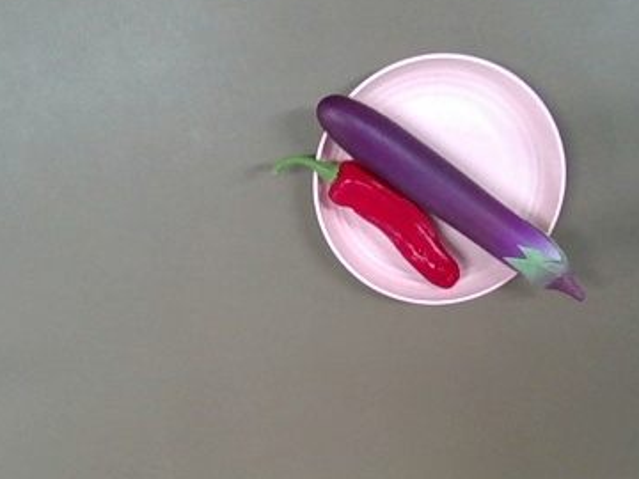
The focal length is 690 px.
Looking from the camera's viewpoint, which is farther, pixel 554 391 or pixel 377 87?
pixel 554 391

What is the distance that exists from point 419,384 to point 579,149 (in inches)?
9.52

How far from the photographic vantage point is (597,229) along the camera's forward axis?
58.2 cm

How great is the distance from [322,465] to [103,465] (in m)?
0.212

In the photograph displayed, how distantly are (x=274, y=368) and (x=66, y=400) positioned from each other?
201 millimetres

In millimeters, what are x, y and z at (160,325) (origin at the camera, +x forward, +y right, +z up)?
(615, -144, -78)

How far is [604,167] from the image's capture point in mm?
570

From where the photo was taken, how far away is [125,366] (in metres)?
0.626

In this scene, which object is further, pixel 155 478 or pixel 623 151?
pixel 155 478

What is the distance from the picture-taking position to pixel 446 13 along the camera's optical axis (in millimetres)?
550

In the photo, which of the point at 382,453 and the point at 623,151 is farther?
the point at 382,453

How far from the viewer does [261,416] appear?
0.632 metres

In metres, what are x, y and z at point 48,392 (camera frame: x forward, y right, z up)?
(0.634, -0.255, -0.145)

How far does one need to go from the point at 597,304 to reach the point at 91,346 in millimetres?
453

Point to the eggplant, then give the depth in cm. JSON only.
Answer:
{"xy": [435, 188], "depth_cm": 52.7}

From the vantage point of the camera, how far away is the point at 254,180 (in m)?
0.584

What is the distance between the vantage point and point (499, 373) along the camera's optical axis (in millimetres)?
613

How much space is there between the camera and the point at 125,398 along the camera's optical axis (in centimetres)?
63.2
